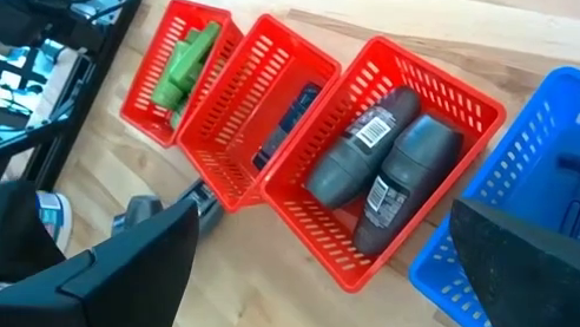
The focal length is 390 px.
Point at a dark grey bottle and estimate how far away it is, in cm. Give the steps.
Pixel: (344, 170)
Opposite edges: (319, 201), (415, 92)
Size in pixels = √((415 - 319)² + (201 - 92)²) = 145 px
True size ≈ 11.3 cm
Depth = focal length × true size / size in pixels = 390 × 11.3 / 145 = 30.4 cm
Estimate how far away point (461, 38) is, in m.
0.306
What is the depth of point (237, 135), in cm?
40.2
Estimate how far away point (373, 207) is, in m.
0.283
